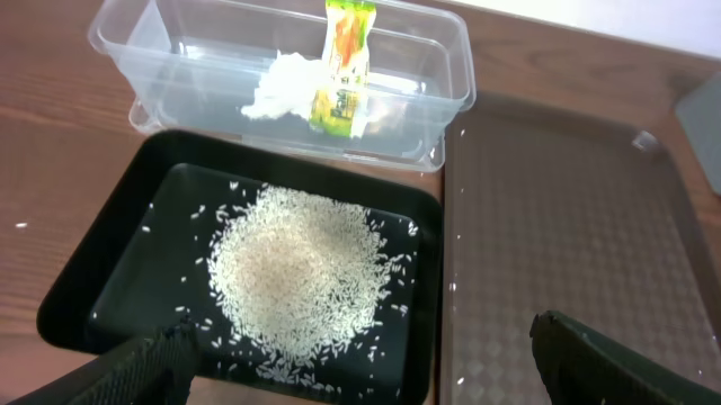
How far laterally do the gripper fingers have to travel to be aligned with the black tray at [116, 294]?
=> 19.8 centimeters to the left.
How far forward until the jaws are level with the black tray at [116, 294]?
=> 15.8 centimeters.
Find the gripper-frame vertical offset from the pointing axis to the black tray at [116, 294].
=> 12.2 centimeters down.
